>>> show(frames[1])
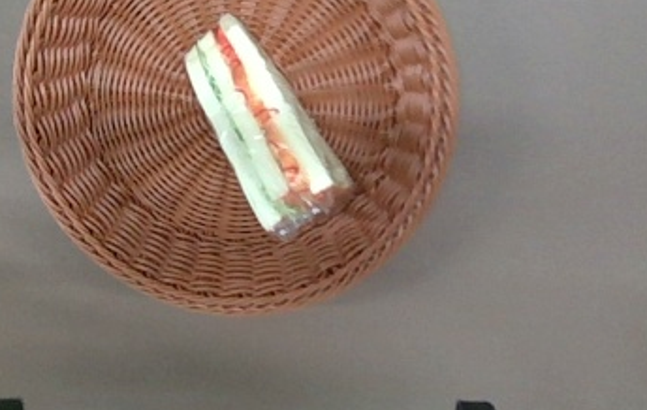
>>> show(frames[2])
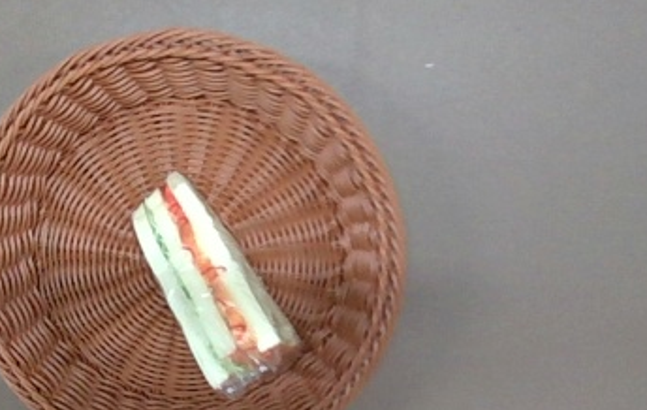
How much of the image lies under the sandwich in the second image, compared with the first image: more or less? Less
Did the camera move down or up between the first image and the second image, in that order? Up
